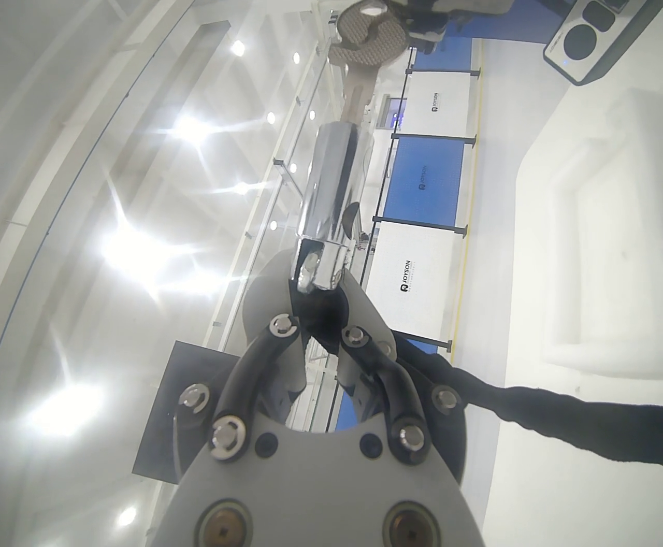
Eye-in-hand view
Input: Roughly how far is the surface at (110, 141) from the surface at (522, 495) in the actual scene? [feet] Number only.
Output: 13.4
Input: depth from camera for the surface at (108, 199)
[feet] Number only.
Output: 9.4
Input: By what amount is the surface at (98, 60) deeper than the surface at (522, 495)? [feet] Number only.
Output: 6.7
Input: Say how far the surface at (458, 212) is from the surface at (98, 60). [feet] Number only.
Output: 14.7
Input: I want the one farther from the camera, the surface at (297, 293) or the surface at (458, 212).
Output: surface at (458, 212)
